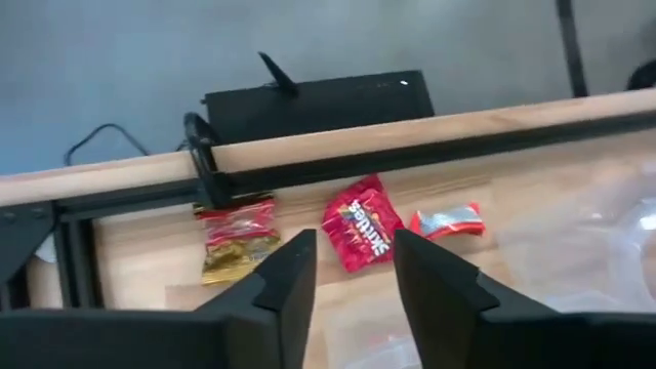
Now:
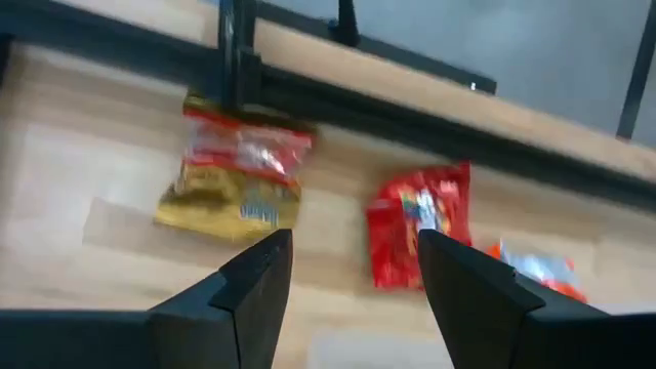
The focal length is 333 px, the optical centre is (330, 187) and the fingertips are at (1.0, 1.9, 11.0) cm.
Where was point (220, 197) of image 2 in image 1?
[234, 256]
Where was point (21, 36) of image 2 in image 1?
[95, 216]
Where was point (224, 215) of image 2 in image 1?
[241, 265]
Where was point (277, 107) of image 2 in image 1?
[245, 192]
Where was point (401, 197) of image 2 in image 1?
[339, 211]
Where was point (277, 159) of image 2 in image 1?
[256, 221]
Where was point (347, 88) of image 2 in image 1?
[280, 164]
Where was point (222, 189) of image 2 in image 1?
[233, 251]
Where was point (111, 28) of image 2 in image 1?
[140, 191]
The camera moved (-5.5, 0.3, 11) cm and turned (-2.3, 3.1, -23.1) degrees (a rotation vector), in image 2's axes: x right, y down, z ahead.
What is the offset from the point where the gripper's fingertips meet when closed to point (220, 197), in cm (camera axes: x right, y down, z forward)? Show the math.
In image 1: (234, 256)
Lens distortion: small
Corrected for the turn = (234, 256) rotated by (2.3, -3.1, 23.1) degrees = (198, 196)
Shift in x = 198 - 220 = -22 px
Pixels from centre = 198 - 330 = -132 px
Depth = (focal length × move right - pixels from centre × move ahead) / shift = (333 × (-5.5) - (-132) × 11) / (-22) = (-1831.5 - (-1452)) / (-22) = -379.5 / (-22) = 17.2 cm
Right of the camera = (x - centre x) × depth / focal length = (220 - 330) × 17.2 / 333 = -5.7 cm
Down from the camera = (y - centre y) × depth / focal length = (197 - 187) × 17.2 / 333 = 0.5 cm
Offset = (right, down, depth) - fingertips = (-5.7, 0.5, 17.2) - (1.0, 1.9, 11.0) = (-6.7, -1.4, 6.2) cm
Between the fingers? no
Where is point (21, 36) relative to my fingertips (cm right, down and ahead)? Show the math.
In image 1: (95, 216)
Lens distortion: small
Corrected for the turn = (95, 216) rotated by (2.3, -3.1, 23.1) degrees = (77, 102)
Shift in y = 102 - 36 = 66 px
Pixels from centre = 102 - 187 = -85 px
Depth = (focal length × move down - pixels from centre × move ahead) / shift = (333 × 0.3 - (-85) × 11) / 66 = (99.9 - (-935)) / 66 = 1034.9 / 66 = 15.7 cm
Right of the camera ≈ -14.7 cm
Down from the camera ≈ -7.2 cm
Offset = (right, down, depth) - fingertips = (-14.7, -7.2, 15.7) - (1.0, 1.9, 11.0) = (-15.7, -9.1, 4.7) cm
Between the fingers? no
